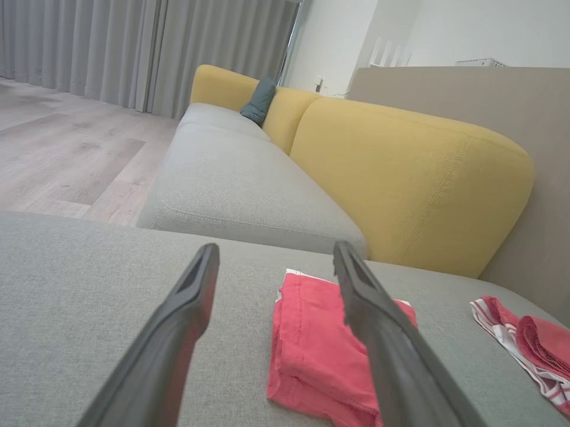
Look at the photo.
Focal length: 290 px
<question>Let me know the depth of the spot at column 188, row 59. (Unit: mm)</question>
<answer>3246</answer>
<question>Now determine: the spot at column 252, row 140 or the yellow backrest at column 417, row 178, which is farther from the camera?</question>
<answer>spot at column 252, row 140</answer>
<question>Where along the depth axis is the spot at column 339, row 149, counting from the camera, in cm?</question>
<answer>111.6</answer>
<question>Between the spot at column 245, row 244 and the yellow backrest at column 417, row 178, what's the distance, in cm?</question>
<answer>47.2</answer>
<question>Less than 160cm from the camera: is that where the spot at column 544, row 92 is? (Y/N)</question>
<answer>Y.</answer>
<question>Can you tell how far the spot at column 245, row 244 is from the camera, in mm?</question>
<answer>480</answer>
